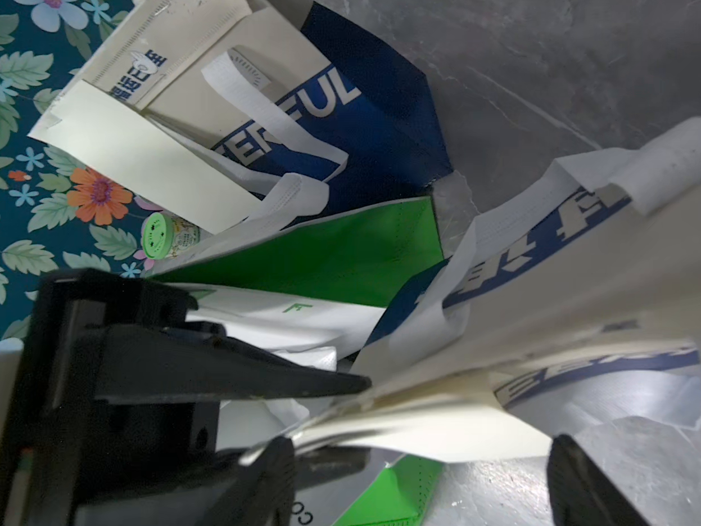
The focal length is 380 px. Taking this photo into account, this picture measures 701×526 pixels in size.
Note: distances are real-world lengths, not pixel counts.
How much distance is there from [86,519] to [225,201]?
0.250 m

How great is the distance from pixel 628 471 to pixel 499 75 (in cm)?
34.8

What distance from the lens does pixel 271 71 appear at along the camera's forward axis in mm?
244

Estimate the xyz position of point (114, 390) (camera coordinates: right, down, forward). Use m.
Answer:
(-0.069, 0.035, 0.129)

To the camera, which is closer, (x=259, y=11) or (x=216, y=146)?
(x=259, y=11)

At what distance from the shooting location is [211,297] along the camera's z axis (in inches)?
8.02

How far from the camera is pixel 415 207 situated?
0.363m

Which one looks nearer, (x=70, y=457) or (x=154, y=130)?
(x=70, y=457)

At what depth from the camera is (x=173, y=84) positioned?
254 millimetres

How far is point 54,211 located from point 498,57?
0.698 meters

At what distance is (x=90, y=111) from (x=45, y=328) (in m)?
0.189

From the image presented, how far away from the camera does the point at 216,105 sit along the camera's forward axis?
0.270 m

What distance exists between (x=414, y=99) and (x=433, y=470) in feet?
1.072

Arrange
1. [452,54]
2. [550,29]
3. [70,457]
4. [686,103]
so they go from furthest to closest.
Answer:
1. [452,54]
2. [550,29]
3. [686,103]
4. [70,457]

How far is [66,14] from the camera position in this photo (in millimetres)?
628

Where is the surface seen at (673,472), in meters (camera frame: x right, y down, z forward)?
(0.238, 0.145, 0.252)

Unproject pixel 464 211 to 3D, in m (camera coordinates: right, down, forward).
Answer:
(0.119, -0.049, 0.372)

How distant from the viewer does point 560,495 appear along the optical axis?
8.6cm

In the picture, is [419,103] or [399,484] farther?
[419,103]

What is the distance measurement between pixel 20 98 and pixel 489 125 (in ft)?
2.196

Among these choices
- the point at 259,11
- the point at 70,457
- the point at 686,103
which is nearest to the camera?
the point at 70,457

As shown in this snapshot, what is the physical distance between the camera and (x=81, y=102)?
10.43 inches

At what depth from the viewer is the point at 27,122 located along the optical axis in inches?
24.85
